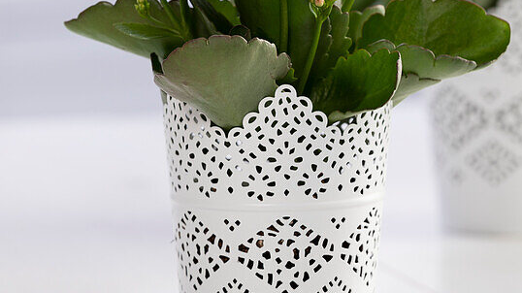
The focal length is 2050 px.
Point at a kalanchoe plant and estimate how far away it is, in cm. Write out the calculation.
Pixel: (288, 10)
Edges: (67, 22), (506, 29)
Size in pixels = sqrt((506 - 67)^2 + (29 - 22)^2) = 439 px
Actual size ≈ 19.8 cm
Depth = focal length * actual size / size in pixels = 2050 * 19.8 / 439 = 92.5 cm
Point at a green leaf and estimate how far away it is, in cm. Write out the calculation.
Pixel: (439, 28)
Edges: (368, 19), (509, 36)
Size in pixels = sqrt((509 - 368)^2 + (36 - 19)^2) = 142 px
Actual size ≈ 6.6 cm
Depth = focal length * actual size / size in pixels = 2050 * 6.6 / 142 = 95.3 cm
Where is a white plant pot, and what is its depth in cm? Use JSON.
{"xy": [277, 244], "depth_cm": 91.8}
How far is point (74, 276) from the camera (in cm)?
111.6
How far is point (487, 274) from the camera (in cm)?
111.8
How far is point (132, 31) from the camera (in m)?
0.92
